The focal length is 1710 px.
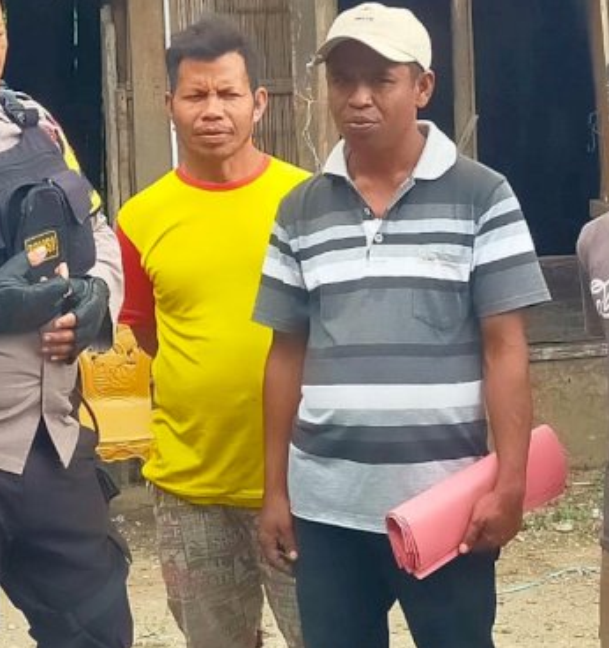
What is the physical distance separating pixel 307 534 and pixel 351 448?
22 cm

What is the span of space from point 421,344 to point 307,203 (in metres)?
0.38

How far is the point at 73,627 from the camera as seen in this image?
12.1 feet

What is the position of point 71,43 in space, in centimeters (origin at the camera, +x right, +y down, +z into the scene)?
(-142, -171, 1043)

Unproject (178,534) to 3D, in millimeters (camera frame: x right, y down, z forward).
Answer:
(-281, 470, 3875)

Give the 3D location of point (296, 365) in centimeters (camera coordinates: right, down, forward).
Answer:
(-2, 8, 347)

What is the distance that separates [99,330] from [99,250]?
0.25 m

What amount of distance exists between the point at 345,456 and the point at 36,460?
694 millimetres

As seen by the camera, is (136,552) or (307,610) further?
(136,552)

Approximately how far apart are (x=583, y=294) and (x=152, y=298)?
4.34m

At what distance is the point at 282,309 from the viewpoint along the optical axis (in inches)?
135

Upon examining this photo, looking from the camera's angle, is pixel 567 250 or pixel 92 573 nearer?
pixel 92 573

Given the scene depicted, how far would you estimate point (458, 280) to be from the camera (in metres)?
3.29

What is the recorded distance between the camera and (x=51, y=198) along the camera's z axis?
353cm

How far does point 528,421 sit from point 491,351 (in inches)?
6.0

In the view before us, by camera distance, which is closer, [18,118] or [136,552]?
[18,118]

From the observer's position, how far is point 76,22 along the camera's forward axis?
10.2 m

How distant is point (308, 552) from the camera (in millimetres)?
3420

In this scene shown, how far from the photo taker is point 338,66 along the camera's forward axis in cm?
327

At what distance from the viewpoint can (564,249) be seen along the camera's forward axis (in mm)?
10830

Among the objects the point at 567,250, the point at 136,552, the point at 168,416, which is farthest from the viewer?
the point at 567,250

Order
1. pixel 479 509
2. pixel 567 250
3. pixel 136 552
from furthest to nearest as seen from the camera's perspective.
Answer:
1. pixel 567 250
2. pixel 136 552
3. pixel 479 509

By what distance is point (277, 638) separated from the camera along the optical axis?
594 centimetres
